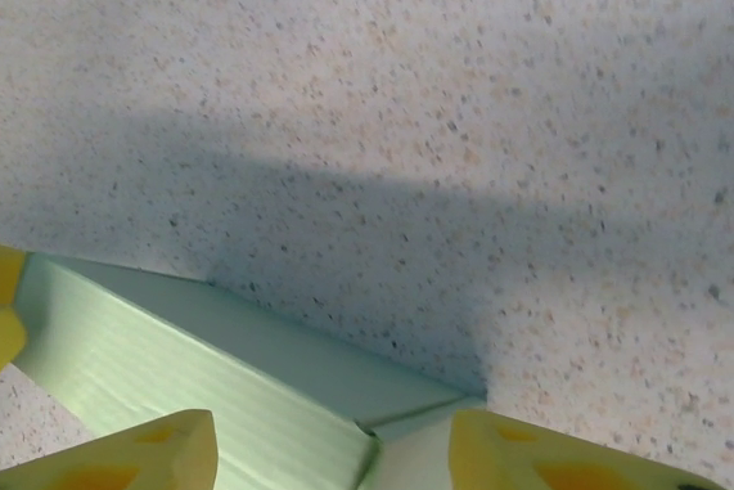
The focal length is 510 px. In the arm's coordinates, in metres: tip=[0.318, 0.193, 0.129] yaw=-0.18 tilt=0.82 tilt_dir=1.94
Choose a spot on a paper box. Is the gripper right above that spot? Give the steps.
Paper box: at (332, 434)
Where the gripper would land: (392, 417)
Error right in the picture ≈ -0.012 m
Error up in the picture ≈ -0.003 m
Picture right, in the arm's axes = (cos(yaw), sin(yaw)) = (cos(-0.18), sin(-0.18)) = (0.984, -0.179)
Picture up, in the arm's axes = (-sin(yaw), cos(yaw)) = (0.179, 0.984)
Move = error right × picture right + error up × picture up = -0.012 × (0.984, -0.179) + (-0.003) × (0.179, 0.984) = (-0.012, -0.001) m
Goal = tip + move = (0.318, 0.193) + (-0.012, -0.001) = (0.306, 0.192) m
Distance to move = √((-0.012)² + (-0.001)²) = 0.012 m
Lined up (within 0.02 m)? 0.012 < 0.02, so yes
